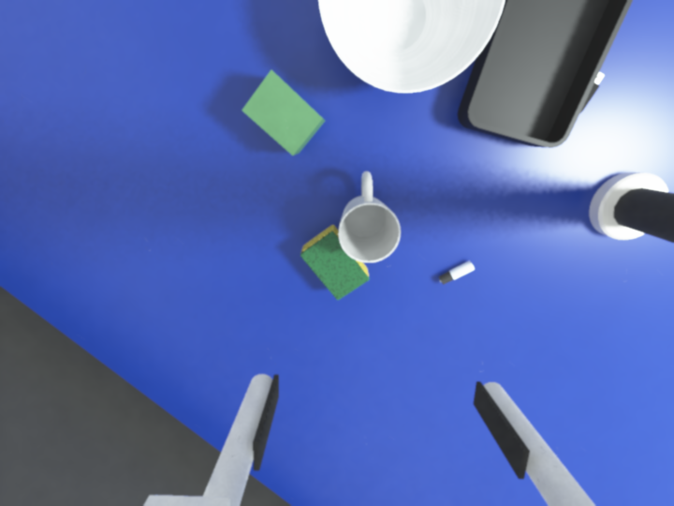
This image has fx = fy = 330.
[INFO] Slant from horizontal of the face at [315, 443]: 0 deg
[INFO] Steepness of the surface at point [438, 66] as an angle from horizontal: 58 deg
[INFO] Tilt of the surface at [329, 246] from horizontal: 0 deg
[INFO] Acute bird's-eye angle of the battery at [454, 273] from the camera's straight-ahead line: 58 deg
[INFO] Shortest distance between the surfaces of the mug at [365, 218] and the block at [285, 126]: 76 mm
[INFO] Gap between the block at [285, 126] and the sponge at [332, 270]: 107 mm
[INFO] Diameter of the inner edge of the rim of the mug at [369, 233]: 70 mm
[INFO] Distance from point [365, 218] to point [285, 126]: 167 mm
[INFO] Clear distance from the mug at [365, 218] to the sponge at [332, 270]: 8 mm
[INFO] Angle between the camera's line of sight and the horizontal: 70 deg
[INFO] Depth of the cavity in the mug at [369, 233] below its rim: 81 mm
